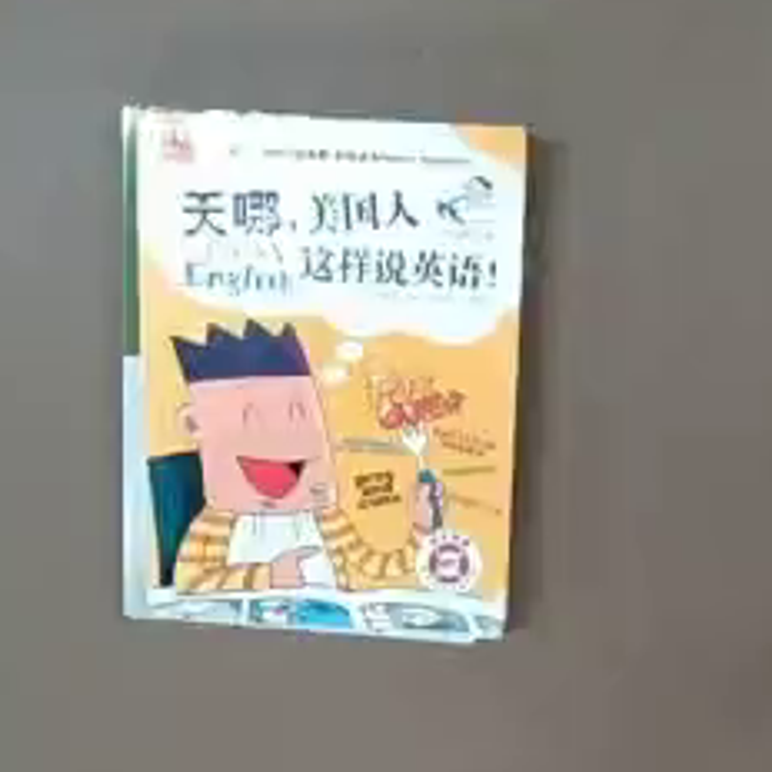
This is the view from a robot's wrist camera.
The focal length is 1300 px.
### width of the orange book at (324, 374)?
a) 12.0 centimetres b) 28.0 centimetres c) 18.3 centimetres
c

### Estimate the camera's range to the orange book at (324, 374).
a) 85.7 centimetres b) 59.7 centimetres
b

